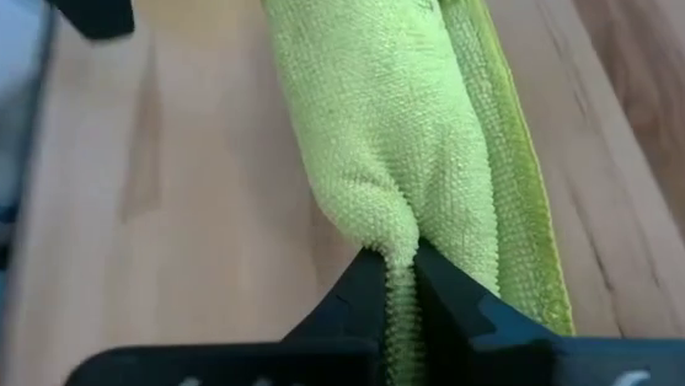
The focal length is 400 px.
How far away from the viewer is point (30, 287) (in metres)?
0.182

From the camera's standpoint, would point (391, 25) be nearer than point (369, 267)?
No

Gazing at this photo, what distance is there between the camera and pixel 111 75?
0.180 m

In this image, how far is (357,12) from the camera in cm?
11.1

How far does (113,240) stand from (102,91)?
7.1 cm

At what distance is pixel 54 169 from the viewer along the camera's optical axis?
0.190 meters

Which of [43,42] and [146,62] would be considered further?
[43,42]

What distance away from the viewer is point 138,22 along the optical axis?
177 mm

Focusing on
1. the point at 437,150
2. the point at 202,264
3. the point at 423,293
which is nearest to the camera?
the point at 423,293

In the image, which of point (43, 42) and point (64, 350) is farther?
point (43, 42)

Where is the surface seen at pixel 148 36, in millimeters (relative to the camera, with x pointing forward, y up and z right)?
(170, 66, -81)

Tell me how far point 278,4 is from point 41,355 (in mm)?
169

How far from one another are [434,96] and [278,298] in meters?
0.070

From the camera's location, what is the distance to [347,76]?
4.32 inches

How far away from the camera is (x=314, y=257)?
10.8cm

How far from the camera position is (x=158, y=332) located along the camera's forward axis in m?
0.134

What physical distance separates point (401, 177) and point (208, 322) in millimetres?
74

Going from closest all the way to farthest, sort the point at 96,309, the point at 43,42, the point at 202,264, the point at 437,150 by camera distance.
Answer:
the point at 437,150
the point at 202,264
the point at 96,309
the point at 43,42

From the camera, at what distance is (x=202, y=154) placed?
13.9 cm

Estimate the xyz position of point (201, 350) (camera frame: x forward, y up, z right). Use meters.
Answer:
(0.036, -0.014, -0.013)

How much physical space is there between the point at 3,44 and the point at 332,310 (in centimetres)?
29.3

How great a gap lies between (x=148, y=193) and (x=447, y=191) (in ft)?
0.365

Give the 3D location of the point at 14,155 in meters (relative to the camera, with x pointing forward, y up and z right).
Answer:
(0.213, 0.019, -0.171)
